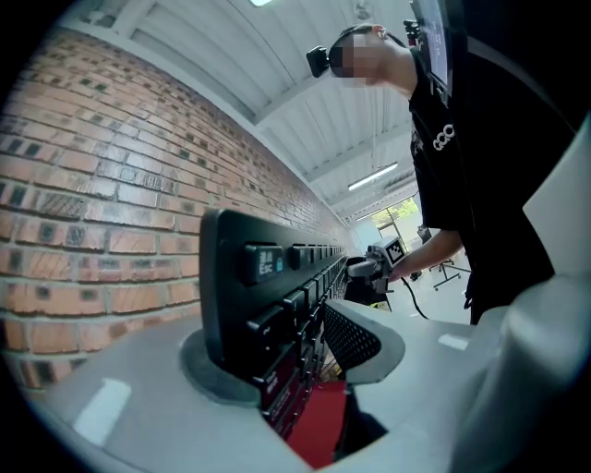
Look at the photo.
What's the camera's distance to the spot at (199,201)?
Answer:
41.5 centimeters
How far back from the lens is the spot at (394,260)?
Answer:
31.9 centimeters
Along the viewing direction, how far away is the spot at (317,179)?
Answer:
266.3 centimeters
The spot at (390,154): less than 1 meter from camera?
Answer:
no
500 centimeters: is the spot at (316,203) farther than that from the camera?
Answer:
no
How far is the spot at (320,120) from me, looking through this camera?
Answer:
160.8 centimeters
